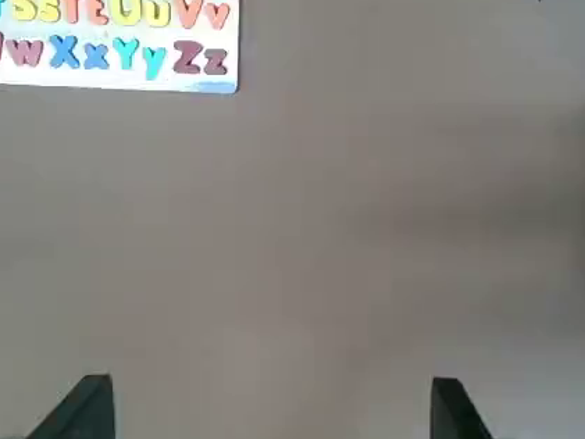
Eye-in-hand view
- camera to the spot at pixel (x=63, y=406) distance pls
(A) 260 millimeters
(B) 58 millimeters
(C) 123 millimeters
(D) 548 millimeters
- C
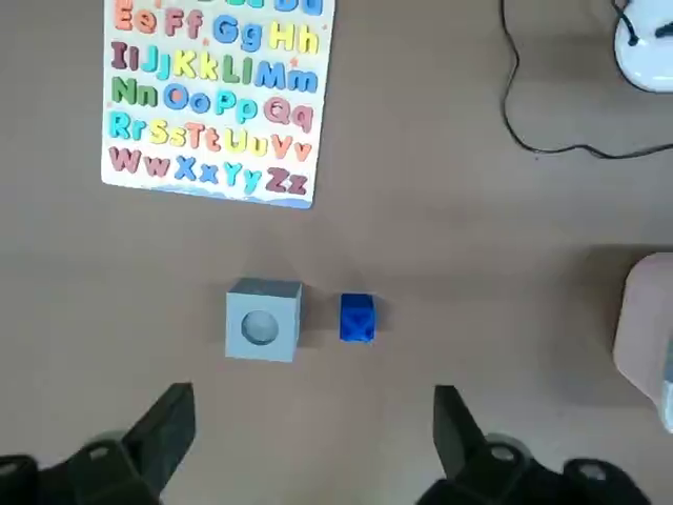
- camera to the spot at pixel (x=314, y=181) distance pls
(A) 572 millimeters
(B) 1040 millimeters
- A
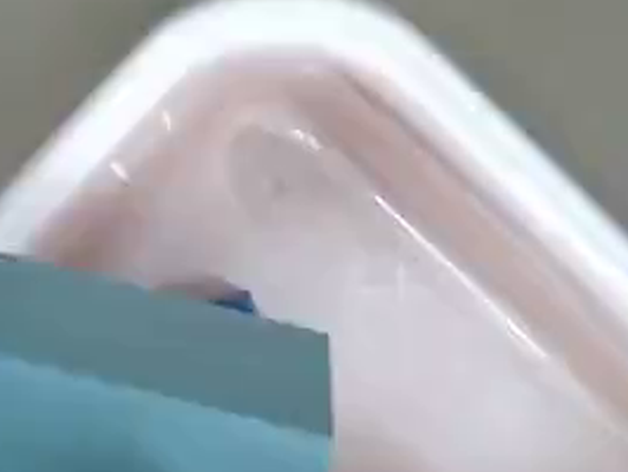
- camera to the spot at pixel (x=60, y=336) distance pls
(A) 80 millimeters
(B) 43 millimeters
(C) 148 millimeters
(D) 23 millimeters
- C
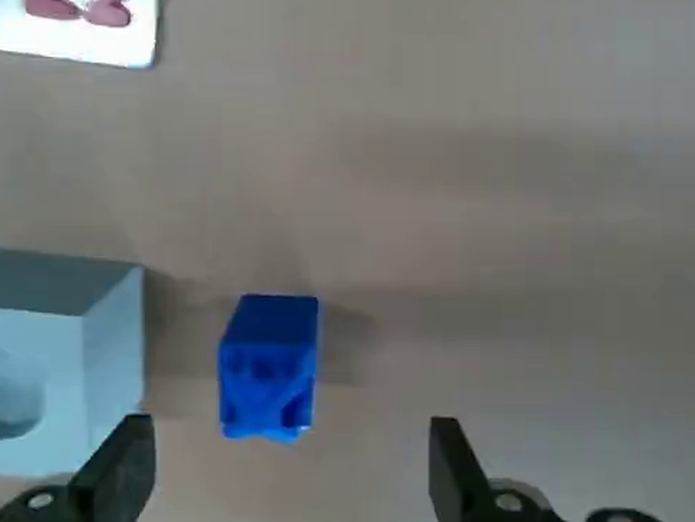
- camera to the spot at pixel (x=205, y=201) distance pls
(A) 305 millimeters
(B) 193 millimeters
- A
